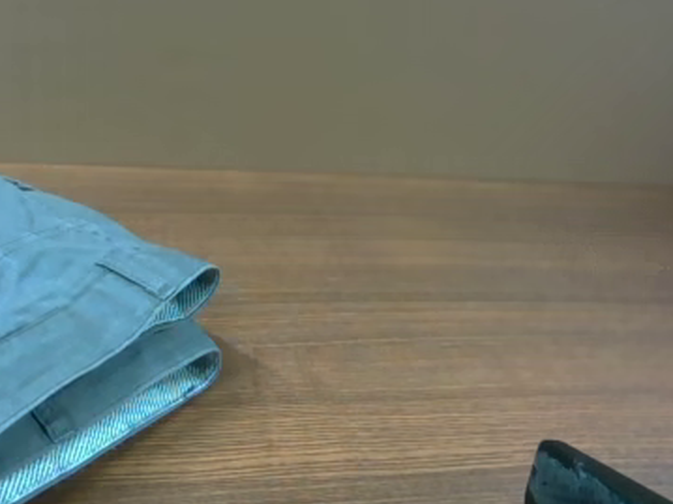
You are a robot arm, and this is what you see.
1. So how far away from us is the spot at pixel column 441, row 53 in this picture?
a. 613 mm
b. 2089 mm
c. 1131 mm
a
2. Need depth of the spot at pixel column 96, row 321 from the camera.
a. 147 mm
b. 285 mm
b
3. is the spot at pixel column 523, row 214 nearer to camera compared to the spot at pixel column 272, row 317
a. Yes
b. No
b
